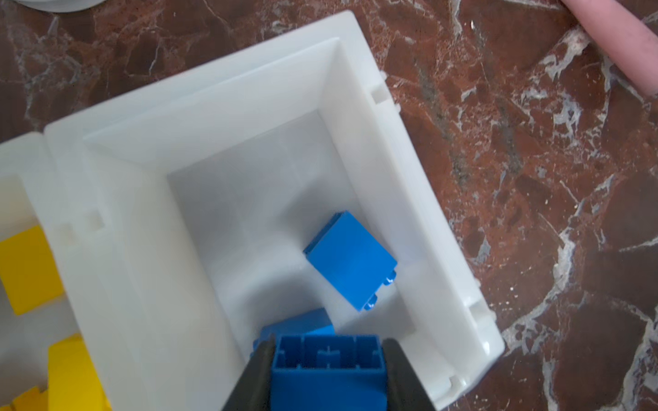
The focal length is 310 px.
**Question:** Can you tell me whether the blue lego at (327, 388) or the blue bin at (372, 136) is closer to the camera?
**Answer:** the blue lego

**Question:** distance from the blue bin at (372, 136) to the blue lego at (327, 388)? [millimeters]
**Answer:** approximately 88 mm

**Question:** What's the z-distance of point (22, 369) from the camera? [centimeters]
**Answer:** approximately 16.8 cm

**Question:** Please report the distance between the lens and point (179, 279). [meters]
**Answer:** approximately 0.140 m

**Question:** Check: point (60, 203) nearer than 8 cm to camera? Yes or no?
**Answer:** no

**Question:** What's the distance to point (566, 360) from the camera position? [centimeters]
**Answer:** approximately 21.5 cm

